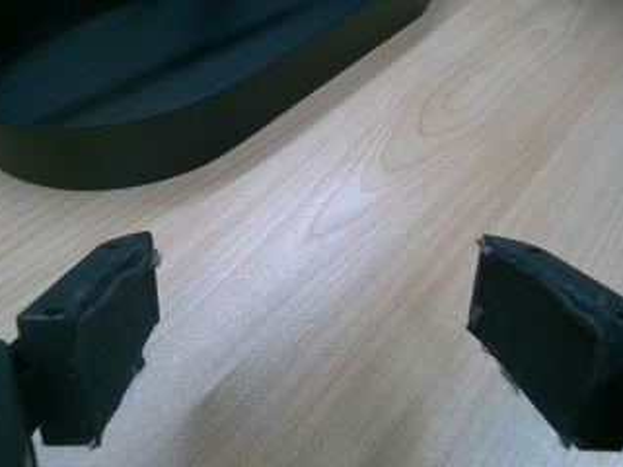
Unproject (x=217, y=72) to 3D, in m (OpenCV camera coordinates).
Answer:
(-0.048, -0.081, 0.209)

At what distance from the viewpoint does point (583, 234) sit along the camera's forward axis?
160 mm

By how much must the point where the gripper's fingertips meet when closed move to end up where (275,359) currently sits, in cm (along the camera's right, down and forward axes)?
(-1.0, 3.0, 1.1)

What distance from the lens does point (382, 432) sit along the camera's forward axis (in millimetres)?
115

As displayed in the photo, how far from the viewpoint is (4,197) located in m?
0.154

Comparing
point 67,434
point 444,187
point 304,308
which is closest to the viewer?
point 67,434

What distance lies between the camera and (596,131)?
195 millimetres

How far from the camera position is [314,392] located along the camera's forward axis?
12.0 cm

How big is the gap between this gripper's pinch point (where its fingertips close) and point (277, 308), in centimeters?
2.9

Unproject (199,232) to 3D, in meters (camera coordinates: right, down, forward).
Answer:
(-0.041, 0.000, 0.151)

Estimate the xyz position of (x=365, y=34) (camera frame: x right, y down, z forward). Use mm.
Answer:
(26, -100, 214)

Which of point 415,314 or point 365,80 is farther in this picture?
point 365,80

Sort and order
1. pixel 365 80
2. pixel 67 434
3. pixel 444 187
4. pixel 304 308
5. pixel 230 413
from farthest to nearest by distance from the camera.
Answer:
pixel 365 80 > pixel 444 187 > pixel 304 308 > pixel 230 413 > pixel 67 434

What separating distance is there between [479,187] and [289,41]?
0.428 feet

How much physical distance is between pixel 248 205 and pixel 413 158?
0.072 metres

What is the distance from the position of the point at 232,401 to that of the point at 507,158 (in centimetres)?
14.5

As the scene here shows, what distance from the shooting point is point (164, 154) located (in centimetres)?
15.6

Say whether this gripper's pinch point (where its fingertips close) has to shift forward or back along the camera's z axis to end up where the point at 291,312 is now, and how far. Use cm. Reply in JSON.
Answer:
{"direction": "forward", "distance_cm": 2.1}

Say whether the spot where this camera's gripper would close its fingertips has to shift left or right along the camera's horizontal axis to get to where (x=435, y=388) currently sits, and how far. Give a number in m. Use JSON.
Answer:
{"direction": "right", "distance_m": 0.035}

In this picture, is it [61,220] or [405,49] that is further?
[405,49]

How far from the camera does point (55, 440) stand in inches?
2.58

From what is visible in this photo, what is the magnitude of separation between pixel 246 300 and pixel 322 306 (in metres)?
0.025

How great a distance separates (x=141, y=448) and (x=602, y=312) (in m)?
0.107

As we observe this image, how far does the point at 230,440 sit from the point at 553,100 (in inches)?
8.04

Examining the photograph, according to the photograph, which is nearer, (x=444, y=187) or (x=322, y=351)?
(x=322, y=351)

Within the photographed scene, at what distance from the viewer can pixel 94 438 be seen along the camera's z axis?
0.067m

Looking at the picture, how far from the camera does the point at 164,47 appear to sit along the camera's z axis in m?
0.220
